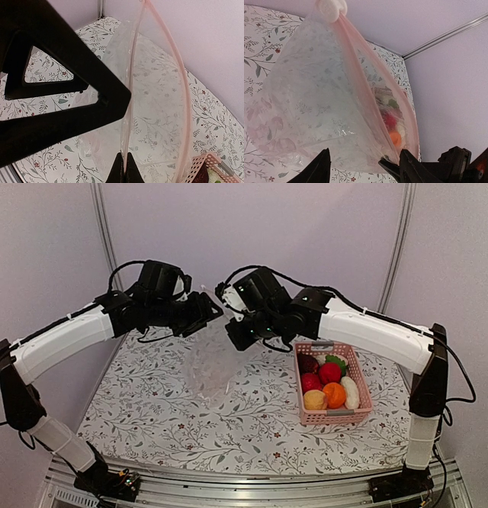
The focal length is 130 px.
[request] What is the depth value of the point at (88, 10)?
A) 119.5 cm B) 57.6 cm
[reply] B
[request] What is the depth value of the point at (207, 11)?
A) 58.1 cm B) 30.8 cm
[reply] B
[request] What is the depth value of the point at (231, 127)?
A) 163.9 cm B) 80.5 cm C) 39.5 cm D) 19.4 cm
[reply] C
